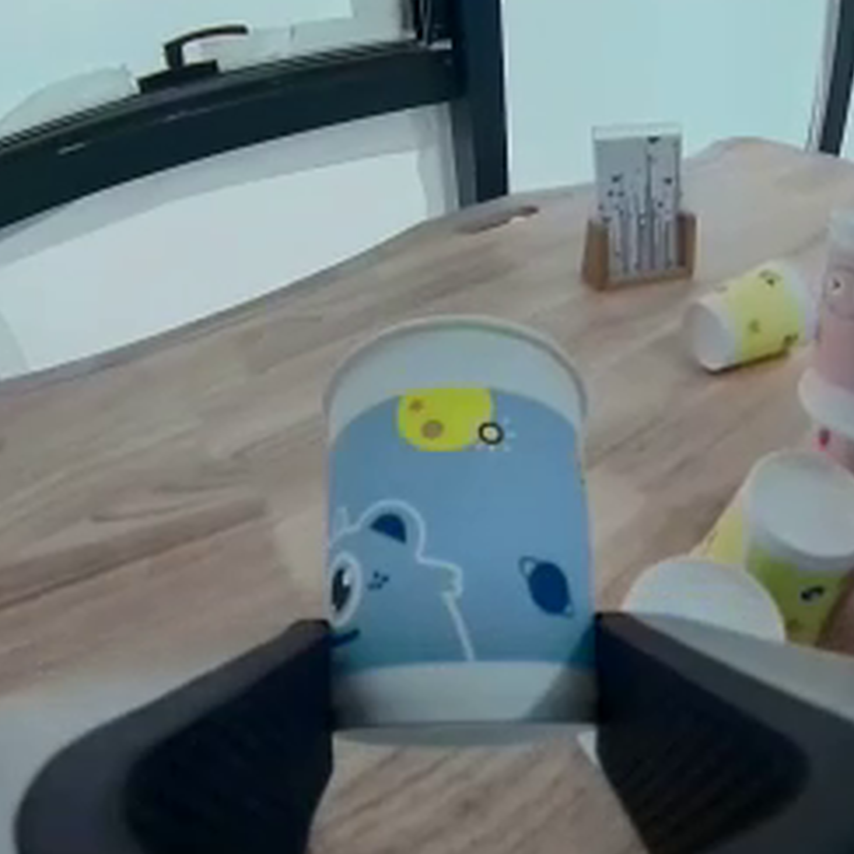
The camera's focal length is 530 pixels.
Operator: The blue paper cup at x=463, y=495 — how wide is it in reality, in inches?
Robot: 2.0 inches
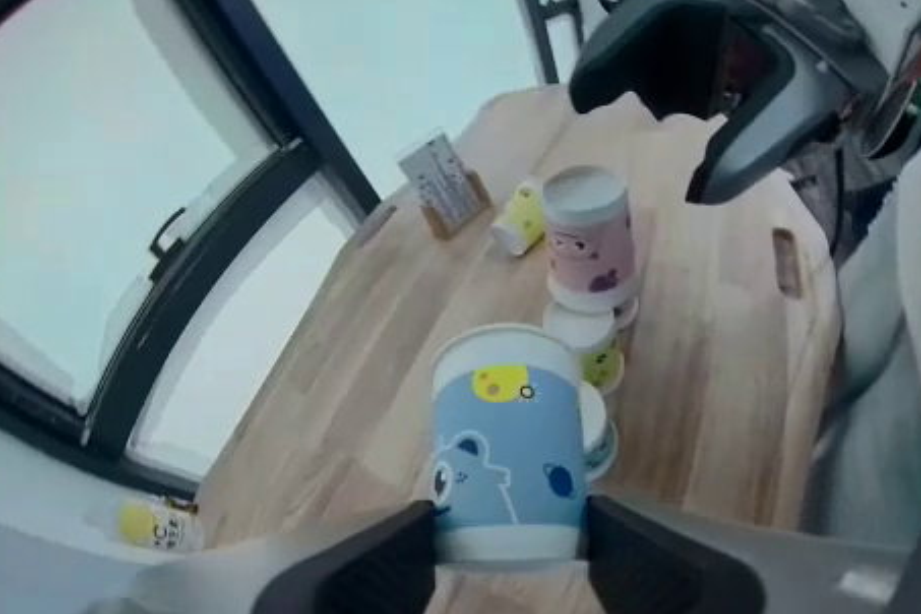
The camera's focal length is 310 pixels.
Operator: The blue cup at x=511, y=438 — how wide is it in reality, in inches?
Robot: 2.0 inches
